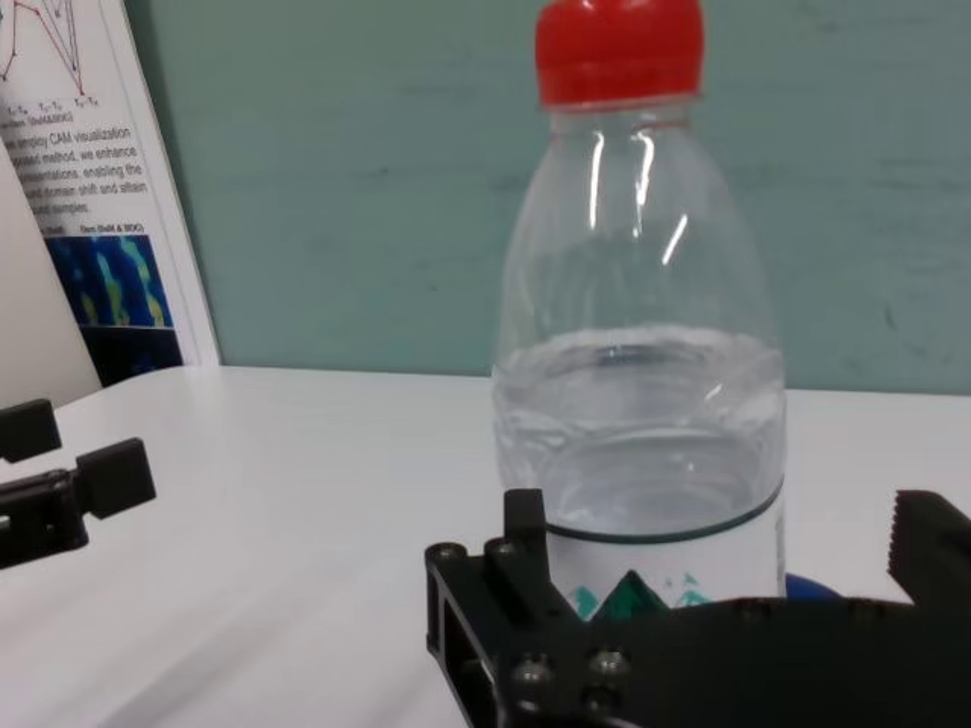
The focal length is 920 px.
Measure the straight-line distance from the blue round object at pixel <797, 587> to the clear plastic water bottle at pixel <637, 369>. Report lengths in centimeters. 17.3 cm.
